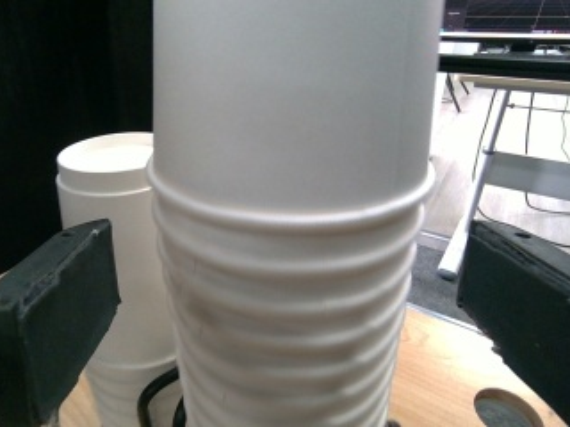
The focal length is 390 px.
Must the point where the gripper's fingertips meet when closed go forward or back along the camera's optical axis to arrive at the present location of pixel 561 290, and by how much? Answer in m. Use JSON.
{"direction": "back", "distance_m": 0.041}

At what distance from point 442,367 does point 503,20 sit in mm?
1425

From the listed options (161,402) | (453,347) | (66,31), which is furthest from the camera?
(66,31)

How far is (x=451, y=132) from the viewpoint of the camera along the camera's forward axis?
298.0 cm

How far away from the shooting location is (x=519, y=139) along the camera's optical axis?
173.3cm

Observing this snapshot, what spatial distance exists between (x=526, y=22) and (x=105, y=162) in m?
1.616

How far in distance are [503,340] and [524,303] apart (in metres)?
0.012

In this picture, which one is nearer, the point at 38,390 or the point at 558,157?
the point at 38,390

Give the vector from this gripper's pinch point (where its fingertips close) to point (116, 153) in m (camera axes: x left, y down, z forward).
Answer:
(0.082, -0.036, 0.071)

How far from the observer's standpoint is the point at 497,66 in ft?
3.077

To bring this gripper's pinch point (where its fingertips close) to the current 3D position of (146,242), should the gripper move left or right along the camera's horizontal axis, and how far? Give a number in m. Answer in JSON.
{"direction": "left", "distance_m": 0.067}

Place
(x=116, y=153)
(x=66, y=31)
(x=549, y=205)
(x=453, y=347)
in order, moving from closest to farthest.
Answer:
(x=116, y=153) → (x=453, y=347) → (x=66, y=31) → (x=549, y=205)

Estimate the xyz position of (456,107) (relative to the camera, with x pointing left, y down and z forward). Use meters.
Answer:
(-1.481, -0.920, 3.483)

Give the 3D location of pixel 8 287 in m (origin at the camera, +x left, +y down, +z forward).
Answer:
(0.048, 0.013, 0.062)

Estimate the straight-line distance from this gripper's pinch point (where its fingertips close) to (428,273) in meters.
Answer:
1.555

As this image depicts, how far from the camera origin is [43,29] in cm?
105.6

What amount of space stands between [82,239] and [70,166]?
10.6cm

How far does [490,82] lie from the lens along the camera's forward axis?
1.135 m

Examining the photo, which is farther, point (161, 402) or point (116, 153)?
point (161, 402)

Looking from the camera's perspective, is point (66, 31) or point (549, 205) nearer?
point (66, 31)

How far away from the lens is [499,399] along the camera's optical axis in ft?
1.157

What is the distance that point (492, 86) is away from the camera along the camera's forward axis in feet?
3.799

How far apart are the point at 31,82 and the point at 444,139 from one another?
2.585 meters

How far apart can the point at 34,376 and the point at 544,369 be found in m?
0.092

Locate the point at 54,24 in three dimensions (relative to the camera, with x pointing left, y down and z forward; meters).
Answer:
(0.679, -0.560, 1.079)

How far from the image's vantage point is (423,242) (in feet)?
5.663

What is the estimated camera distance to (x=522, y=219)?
192.1 cm
